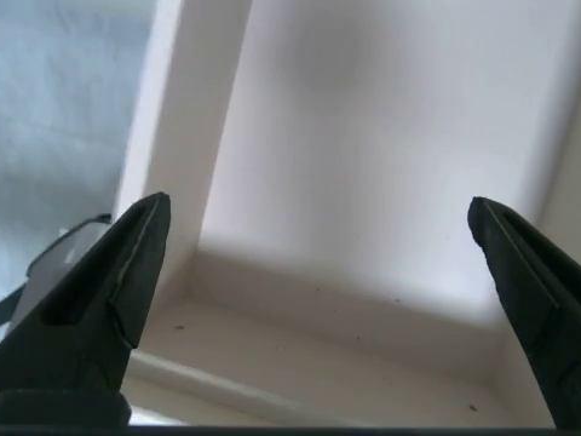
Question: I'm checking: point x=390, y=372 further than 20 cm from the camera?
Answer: Yep

